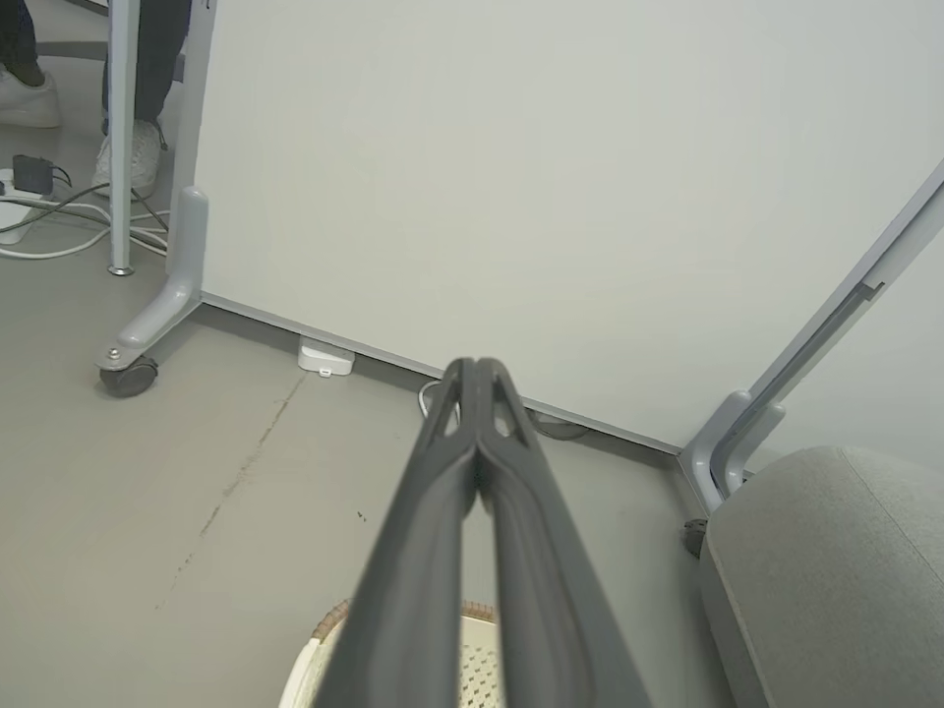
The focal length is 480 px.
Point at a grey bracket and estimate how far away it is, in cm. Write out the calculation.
Pixel: (177, 301)
Endpoints: (131, 363), (208, 212)
Size in pixels = sqrt((208 - 131)^2 + (363 - 212)^2) = 169 px
True size ≈ 24.2 cm
Depth = focal length * true size / size in pixels = 480 * 24.2 / 169 = 68.7 cm
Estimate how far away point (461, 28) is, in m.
0.580
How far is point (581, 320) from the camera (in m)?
0.791
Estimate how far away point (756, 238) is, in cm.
71.4
